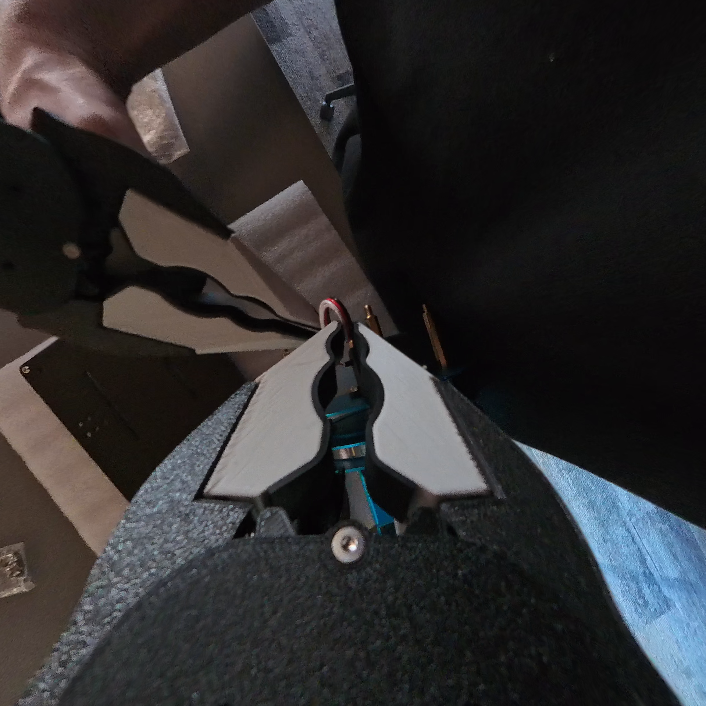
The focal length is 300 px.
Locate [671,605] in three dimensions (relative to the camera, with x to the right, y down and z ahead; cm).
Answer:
(153.9, 122.0, 142.9)

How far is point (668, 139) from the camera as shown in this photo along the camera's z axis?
0.07 metres

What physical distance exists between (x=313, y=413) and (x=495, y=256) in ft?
0.38

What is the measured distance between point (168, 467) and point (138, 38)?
23.3cm

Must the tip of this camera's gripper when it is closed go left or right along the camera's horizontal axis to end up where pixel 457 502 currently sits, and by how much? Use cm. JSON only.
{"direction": "right", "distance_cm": 2.2}

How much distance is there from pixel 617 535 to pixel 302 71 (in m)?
2.55

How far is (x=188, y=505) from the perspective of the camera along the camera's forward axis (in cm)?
6.1

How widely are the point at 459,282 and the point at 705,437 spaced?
11.1 centimetres

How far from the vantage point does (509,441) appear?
76mm

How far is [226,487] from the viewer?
0.07 meters

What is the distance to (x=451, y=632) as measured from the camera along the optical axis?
4.2 centimetres

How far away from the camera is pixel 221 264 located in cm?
13.4

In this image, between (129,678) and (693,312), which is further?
(693,312)

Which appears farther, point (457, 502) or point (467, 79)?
point (467, 79)

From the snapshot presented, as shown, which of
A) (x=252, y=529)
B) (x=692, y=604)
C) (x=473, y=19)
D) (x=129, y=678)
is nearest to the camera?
(x=129, y=678)

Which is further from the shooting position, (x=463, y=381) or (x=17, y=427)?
(x=17, y=427)

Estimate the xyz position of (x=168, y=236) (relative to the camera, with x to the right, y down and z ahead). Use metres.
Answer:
(-0.079, -0.050, 0.126)

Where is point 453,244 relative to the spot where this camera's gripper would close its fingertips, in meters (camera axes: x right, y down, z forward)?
(0.055, -0.045, 0.011)

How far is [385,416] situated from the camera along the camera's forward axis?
0.08 meters

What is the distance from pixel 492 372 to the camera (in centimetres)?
17.3

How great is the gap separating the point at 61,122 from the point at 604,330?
20.6 centimetres

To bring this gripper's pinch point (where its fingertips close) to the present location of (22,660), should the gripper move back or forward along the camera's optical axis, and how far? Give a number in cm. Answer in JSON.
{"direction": "forward", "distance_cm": 9.0}

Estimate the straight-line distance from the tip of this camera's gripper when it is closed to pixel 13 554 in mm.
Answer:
339

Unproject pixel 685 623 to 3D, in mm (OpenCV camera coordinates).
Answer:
(1615, 1315, 1440)

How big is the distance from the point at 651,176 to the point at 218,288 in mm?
241

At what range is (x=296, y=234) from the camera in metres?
0.25

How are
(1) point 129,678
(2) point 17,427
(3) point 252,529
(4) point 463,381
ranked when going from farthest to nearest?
(2) point 17,427 > (4) point 463,381 > (3) point 252,529 > (1) point 129,678
